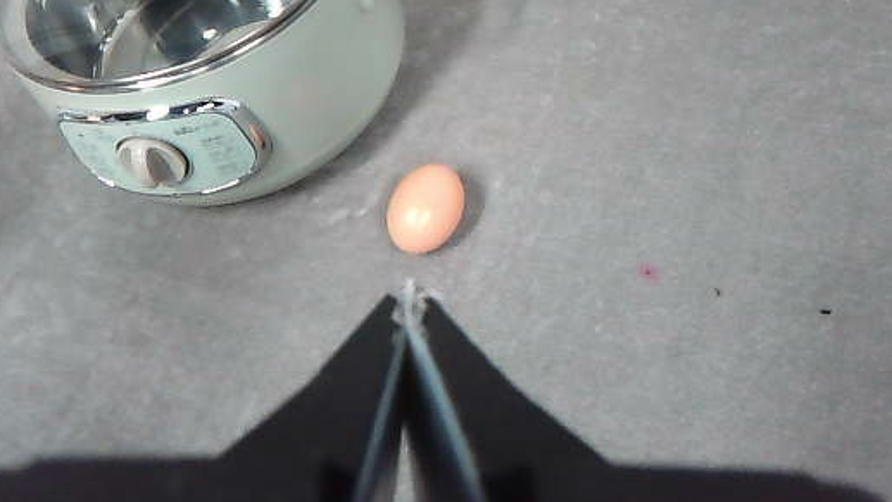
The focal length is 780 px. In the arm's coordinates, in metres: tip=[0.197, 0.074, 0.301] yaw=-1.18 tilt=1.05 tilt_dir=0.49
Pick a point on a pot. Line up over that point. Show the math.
Pot: at (249, 78)
Spot straight below the gripper: below the picture
Gap right in the picture ~ -0.121 m
Gap up in the picture ~ 0.235 m
Picture right, in the arm's axes = (cos(yaw), sin(yaw)) = (cos(-1.18), sin(-1.18)) = (0.381, -0.925)
Picture up, in the arm's axes = (-sin(yaw), cos(yaw)) = (0.925, 0.381)
Move = gap right * picture right + gap up * picture up = -0.121 * (0.381, -0.925) + 0.235 * (0.925, 0.381) = (0.171, 0.201) m
New position = tip + move = (0.197, 0.074) + (0.171, 0.201) = (0.368, 0.275) m
Length of the move = sqrt(0.171**2 + 0.201**2) = 0.264 m
Lined up already (within 0.02 m)? 0.264 >= 0.02, so no
